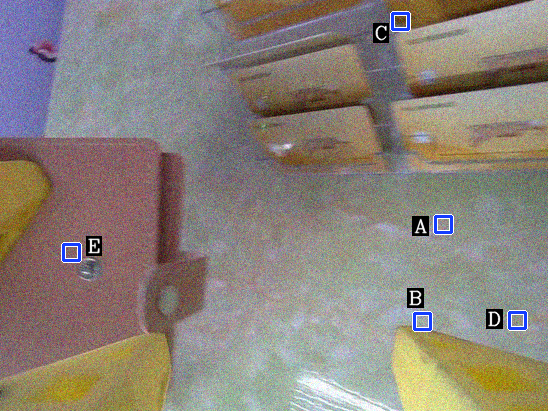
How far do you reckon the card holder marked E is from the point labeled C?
0.191 meters

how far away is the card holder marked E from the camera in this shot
0.141 meters

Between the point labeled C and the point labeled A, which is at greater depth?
The point labeled A

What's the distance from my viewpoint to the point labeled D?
0.186 meters

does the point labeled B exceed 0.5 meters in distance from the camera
No

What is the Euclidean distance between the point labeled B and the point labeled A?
0.060 meters

